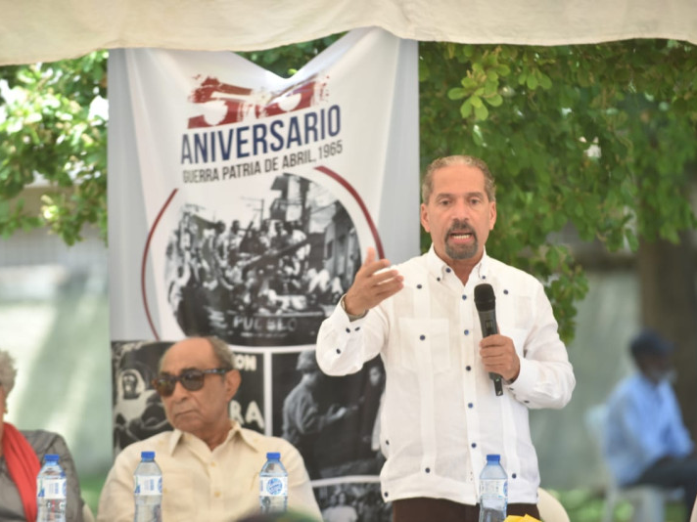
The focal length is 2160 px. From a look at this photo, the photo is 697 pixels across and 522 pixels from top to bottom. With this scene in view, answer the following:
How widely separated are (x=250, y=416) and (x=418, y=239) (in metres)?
1.07

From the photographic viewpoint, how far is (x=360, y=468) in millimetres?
9351

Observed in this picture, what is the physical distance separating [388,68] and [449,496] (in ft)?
7.20

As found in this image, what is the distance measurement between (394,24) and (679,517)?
10.4 m

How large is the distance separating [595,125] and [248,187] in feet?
9.95

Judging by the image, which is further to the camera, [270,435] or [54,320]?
[54,320]

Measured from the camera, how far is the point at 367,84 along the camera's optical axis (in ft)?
30.4

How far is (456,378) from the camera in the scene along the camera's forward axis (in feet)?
26.3

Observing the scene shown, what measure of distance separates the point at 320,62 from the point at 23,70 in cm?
354

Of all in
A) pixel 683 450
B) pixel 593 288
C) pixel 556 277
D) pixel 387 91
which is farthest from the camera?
pixel 593 288

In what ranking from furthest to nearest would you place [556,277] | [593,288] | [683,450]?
[593,288] > [683,450] > [556,277]

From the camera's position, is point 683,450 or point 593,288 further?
point 593,288

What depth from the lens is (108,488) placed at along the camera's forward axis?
8.81m

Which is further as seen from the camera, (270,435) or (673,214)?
(673,214)

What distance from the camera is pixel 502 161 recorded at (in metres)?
11.7

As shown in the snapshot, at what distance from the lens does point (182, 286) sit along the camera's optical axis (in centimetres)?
952

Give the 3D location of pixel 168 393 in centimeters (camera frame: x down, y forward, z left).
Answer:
(56, 918, 76)

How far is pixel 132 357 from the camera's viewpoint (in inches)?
373

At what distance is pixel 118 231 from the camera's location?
9.64 meters

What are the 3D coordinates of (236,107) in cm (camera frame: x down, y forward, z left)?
(-68, 947, 49)

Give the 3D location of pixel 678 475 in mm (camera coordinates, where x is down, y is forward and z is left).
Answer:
(1589, 16004, -2443)

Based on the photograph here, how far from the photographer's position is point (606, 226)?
12.7 metres

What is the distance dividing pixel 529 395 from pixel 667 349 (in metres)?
9.16
